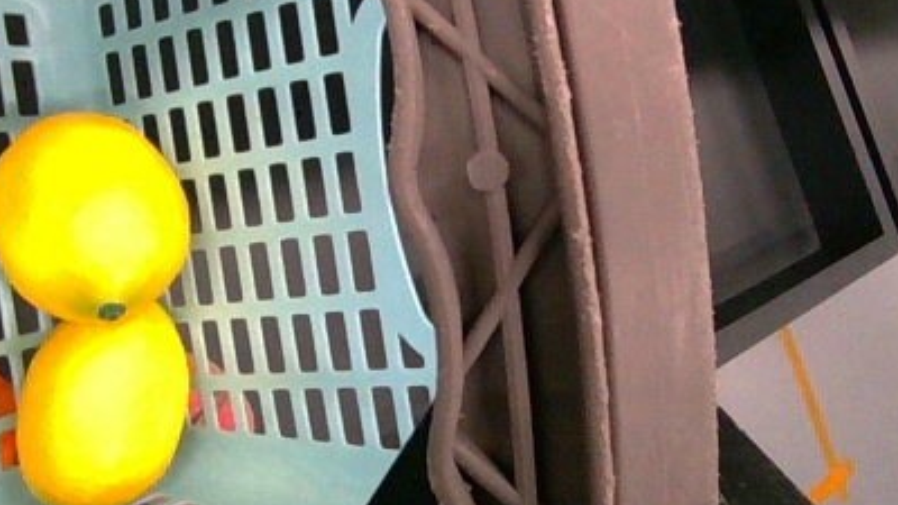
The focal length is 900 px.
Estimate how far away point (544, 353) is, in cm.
7.0
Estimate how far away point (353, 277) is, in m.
0.30
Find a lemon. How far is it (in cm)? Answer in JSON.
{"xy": [86, 205], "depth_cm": 28.4}
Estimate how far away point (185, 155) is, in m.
0.34
